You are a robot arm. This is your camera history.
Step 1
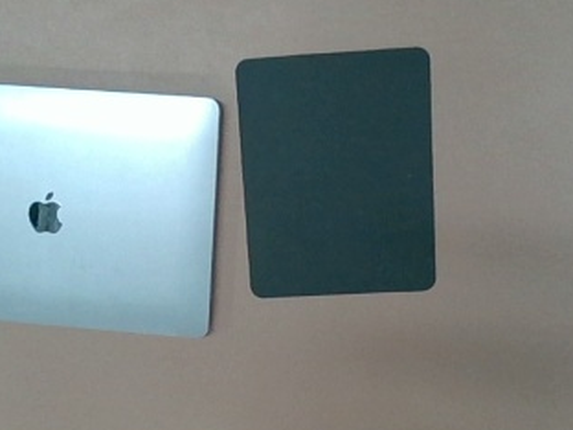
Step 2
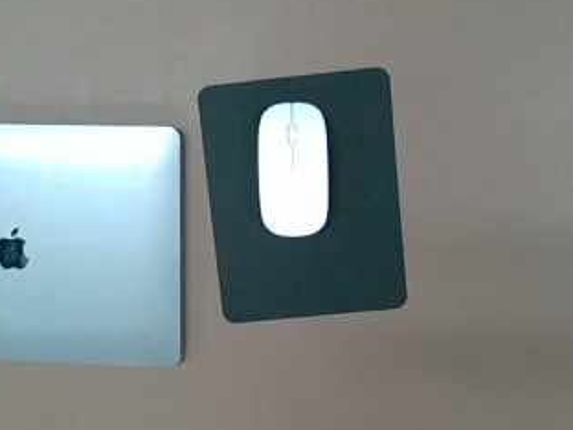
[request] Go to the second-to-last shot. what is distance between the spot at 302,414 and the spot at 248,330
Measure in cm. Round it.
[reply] about 9 cm
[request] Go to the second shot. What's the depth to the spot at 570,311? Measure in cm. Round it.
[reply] about 62 cm
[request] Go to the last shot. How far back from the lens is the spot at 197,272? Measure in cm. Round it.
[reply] about 63 cm
